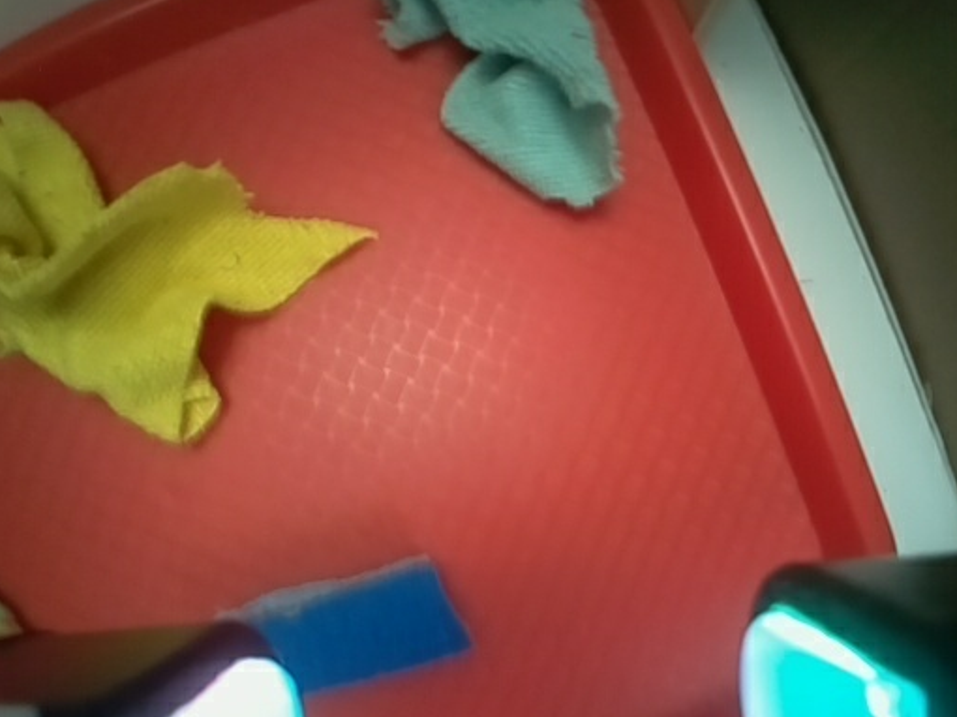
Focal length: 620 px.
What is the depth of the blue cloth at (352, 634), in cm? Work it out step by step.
Physical size ~ 3.0 cm
Edge pixels: (339, 580), (364, 680)
Size in the image = sqrt((364 - 339)**2 + (680 - 580)**2) = 103 px
Depth = focal length * physical size / size in the image = 620 * 3.0 / 103 = 18.1 cm
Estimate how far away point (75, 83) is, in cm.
17.9
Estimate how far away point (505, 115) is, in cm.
18.5
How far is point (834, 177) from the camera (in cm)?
21.4
